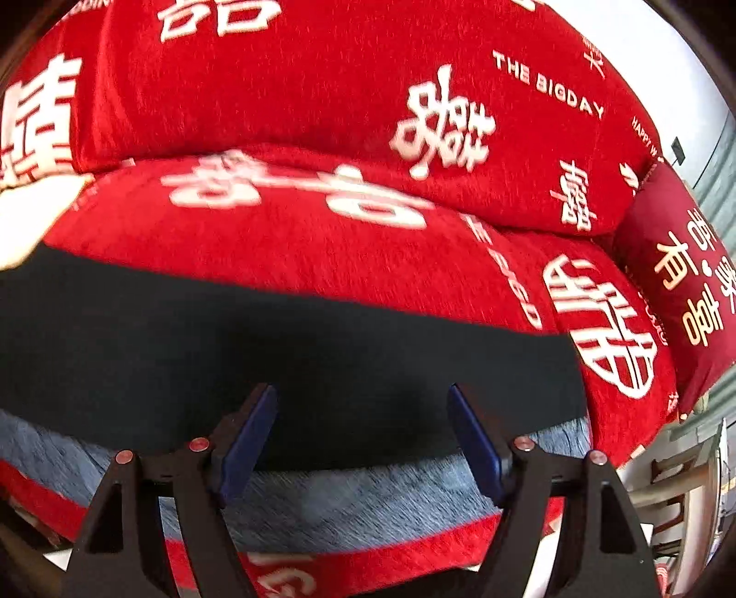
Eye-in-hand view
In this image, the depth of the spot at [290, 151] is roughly 0.370 m.
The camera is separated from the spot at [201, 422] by 0.125 m.
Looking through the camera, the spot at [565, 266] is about 0.418 m away.
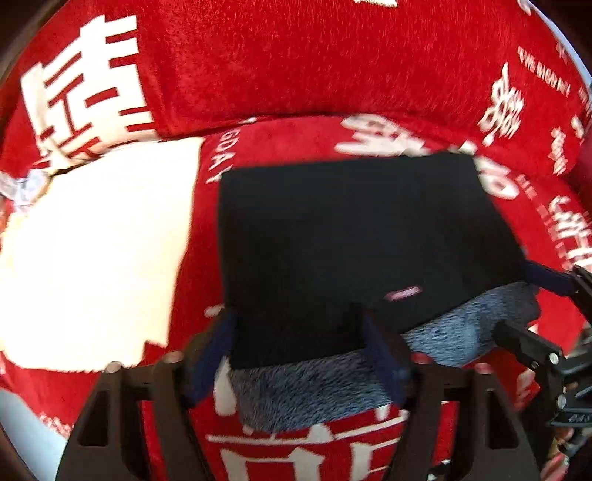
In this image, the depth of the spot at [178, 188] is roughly 0.255 m.
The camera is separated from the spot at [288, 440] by 0.131 m.
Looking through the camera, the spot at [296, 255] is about 0.147 m away.
